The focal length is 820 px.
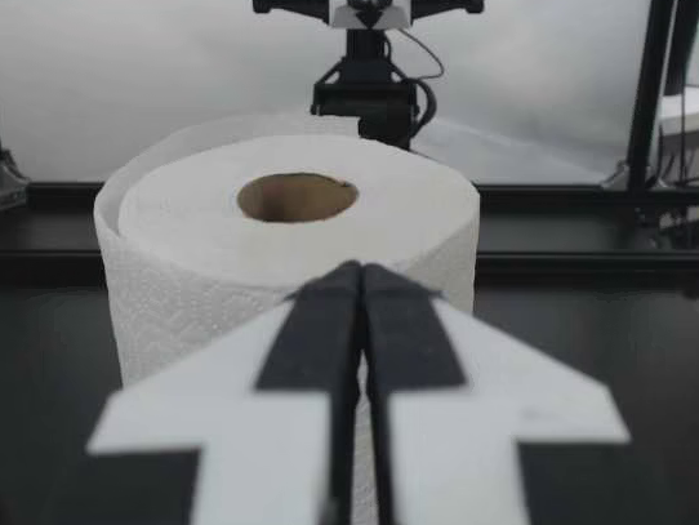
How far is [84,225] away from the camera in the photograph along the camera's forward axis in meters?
0.816

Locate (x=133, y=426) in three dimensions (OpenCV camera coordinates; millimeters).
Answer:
(-18, 14, 69)

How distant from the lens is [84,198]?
2.836 ft

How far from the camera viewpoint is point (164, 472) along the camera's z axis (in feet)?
0.205

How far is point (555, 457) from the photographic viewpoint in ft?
0.206

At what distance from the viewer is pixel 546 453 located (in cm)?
6.3

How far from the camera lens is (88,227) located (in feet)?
2.656

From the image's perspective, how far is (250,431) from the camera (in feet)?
0.221

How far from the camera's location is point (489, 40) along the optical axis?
843 millimetres
